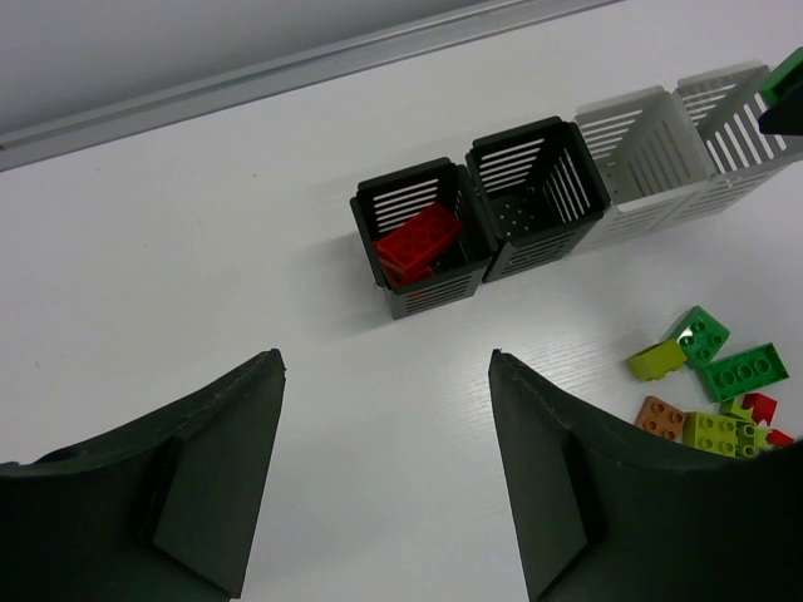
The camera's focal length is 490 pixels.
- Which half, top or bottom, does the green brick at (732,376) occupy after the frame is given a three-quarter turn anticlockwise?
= bottom
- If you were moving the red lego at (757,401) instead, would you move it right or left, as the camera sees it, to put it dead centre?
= left
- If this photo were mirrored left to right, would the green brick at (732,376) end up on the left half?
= yes
